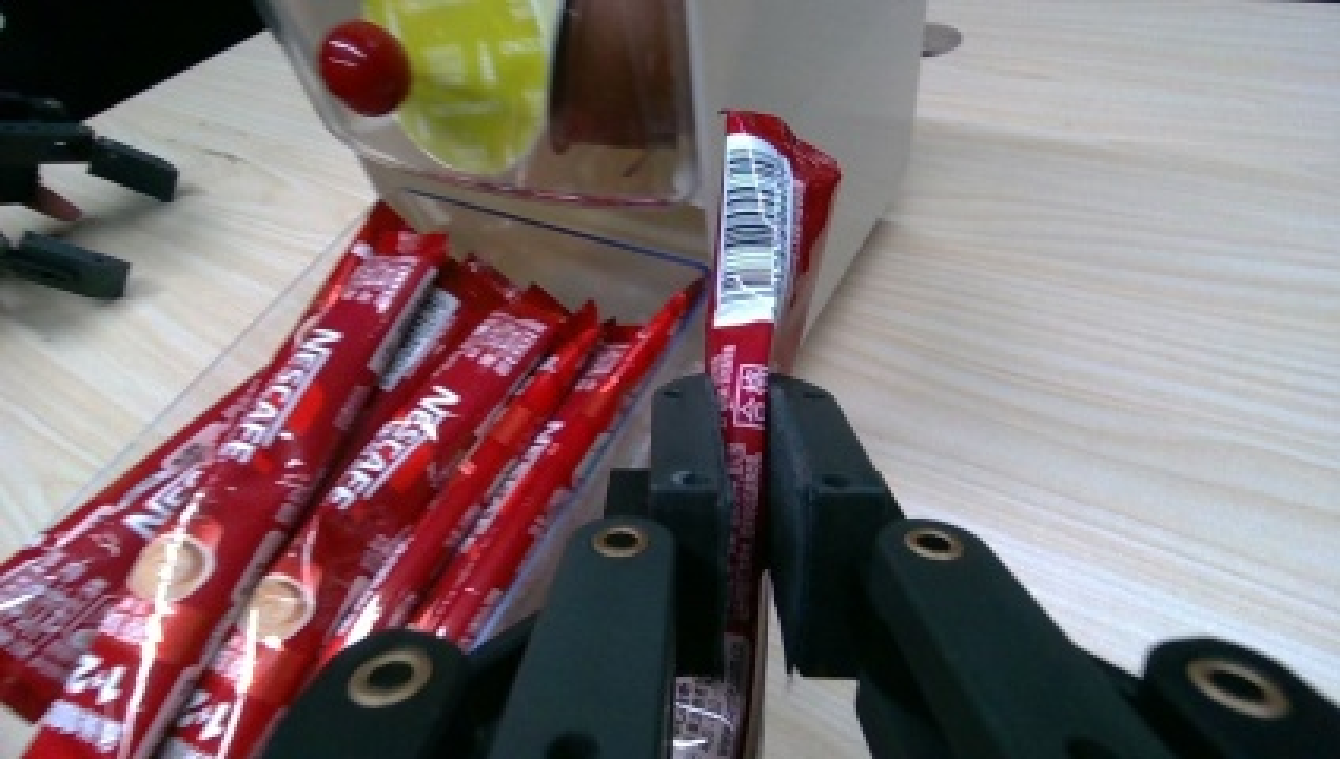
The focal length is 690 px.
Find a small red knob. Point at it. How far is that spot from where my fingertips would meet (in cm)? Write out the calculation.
Where the fingertips would meet: at (723, 419), depth ~ 11.2 cm
Small red knob: at (361, 64), depth ~ 13.1 cm
Ahead = object depth - fingertip depth = 13.1 - 11.2 = 1.9 cm
Right of the fingertips ~ -6.8 cm
Down from the fingertips ~ -6.7 cm
Straight-line distance = sqrt(ahead**2 + right**2 + down**2) = sqrt(1.9**2 + (-6.8)**2 + (-6.7)**2) = 9.7 cm
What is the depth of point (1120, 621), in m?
0.176
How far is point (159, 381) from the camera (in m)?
0.301
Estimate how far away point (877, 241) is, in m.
0.288
